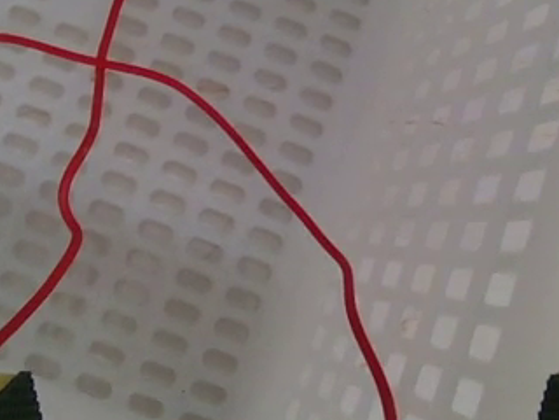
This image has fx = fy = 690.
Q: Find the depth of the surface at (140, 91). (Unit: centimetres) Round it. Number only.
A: 21
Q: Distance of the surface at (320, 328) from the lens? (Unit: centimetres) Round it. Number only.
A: 20
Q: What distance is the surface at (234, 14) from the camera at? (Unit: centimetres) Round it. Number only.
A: 22
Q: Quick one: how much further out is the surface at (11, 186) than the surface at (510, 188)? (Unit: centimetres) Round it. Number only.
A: 7
